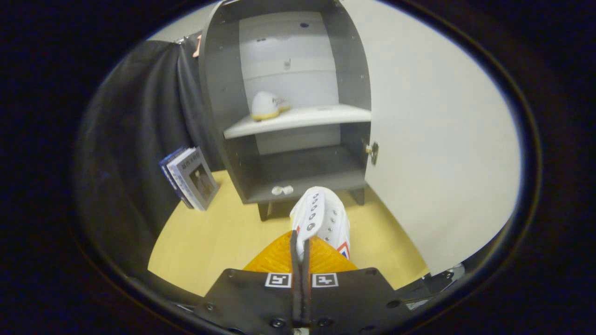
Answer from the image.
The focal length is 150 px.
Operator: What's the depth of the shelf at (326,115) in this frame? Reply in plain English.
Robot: From where the picture was taken, the shelf at (326,115) is about 28.3 cm away.
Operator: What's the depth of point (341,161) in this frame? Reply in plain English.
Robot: From where the picture was taken, point (341,161) is about 49.5 cm away.
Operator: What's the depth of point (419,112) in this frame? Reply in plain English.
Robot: From where the picture was taken, point (419,112) is about 16.2 cm away.
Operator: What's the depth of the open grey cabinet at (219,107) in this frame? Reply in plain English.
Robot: From where the picture was taken, the open grey cabinet at (219,107) is about 25.6 cm away.
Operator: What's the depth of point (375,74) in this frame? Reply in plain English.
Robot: From where the picture was taken, point (375,74) is about 22.3 cm away.
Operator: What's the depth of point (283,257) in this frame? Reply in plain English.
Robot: From where the picture was taken, point (283,257) is about 9.6 cm away.
